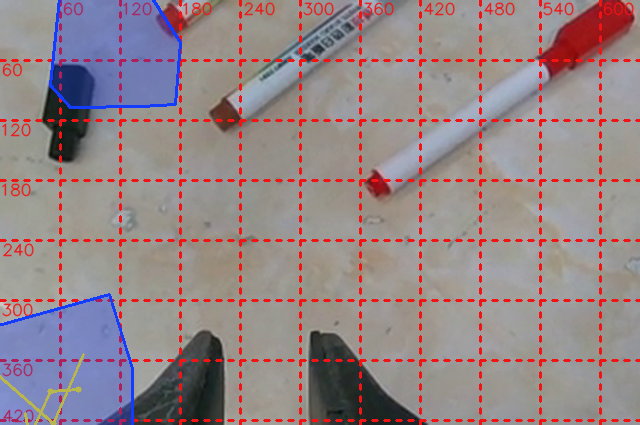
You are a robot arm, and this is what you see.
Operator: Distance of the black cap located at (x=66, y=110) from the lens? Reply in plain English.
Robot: Estimated at 25.9 cm.
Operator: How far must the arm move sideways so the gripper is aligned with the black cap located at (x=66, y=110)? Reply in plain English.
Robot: About 7.2 cm to the left, I think.
